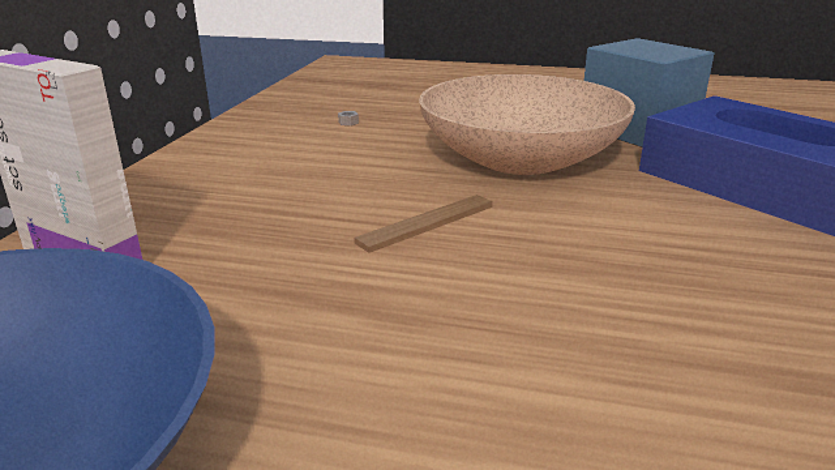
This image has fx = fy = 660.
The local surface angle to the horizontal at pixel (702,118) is 0 degrees.
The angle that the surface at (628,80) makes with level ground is 90 degrees.
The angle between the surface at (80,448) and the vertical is 90 degrees.
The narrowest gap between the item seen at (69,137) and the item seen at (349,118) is 0.206 metres.
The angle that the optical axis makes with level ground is 27 degrees.
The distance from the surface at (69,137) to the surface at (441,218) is 0.161 metres.
